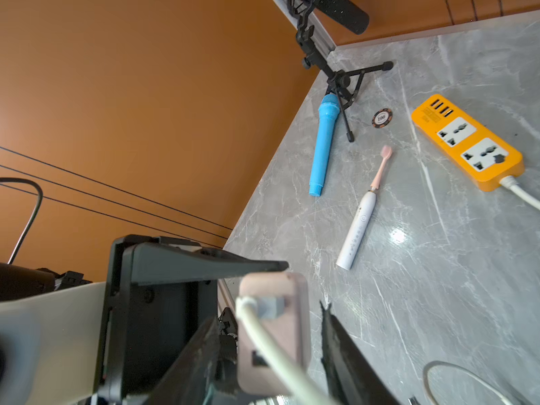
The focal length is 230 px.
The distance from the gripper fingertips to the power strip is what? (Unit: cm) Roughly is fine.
Estimated at 35 cm.
